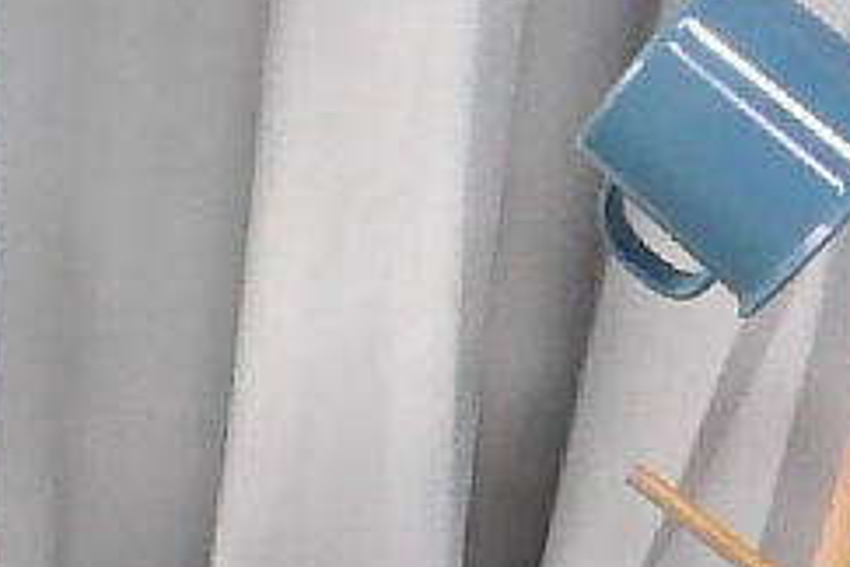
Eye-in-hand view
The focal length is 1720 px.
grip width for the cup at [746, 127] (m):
0.067
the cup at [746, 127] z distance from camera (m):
0.430
